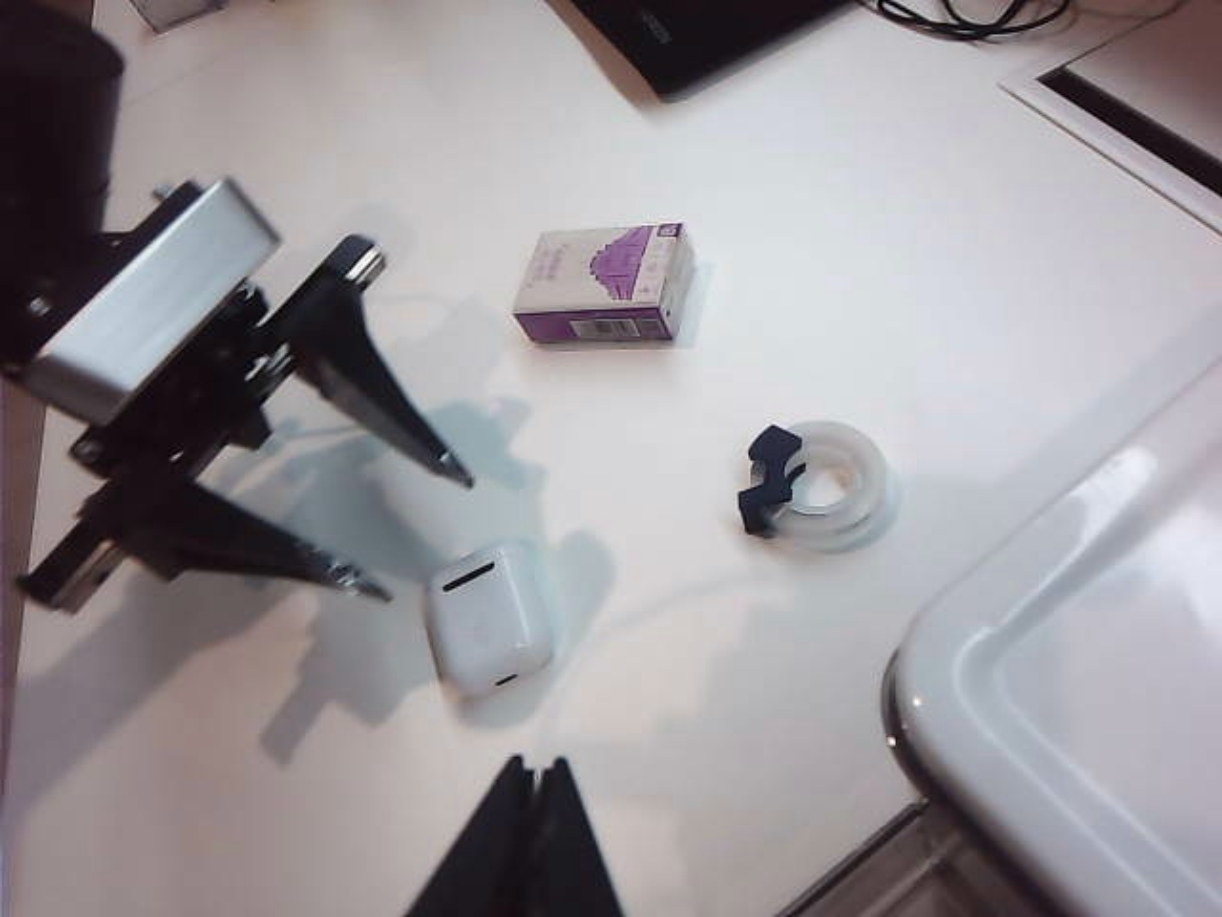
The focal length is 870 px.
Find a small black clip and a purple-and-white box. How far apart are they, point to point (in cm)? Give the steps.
Small black clip: pixel (774, 447), depth ~ 32.7 cm
Purple-and-white box: pixel (596, 285), depth ~ 39.5 cm
Difference across the image ~ 10.2 cm
Depth difference = 39.5 - 32.7 = 6.8 cm
Total distance = sqrt(difference across the image**2 + depth difference**2) = sqrt(10.2**2 + 6.8**2) = 12.3 cm
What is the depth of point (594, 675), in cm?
31.5
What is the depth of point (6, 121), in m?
0.223
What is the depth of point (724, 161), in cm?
46.5
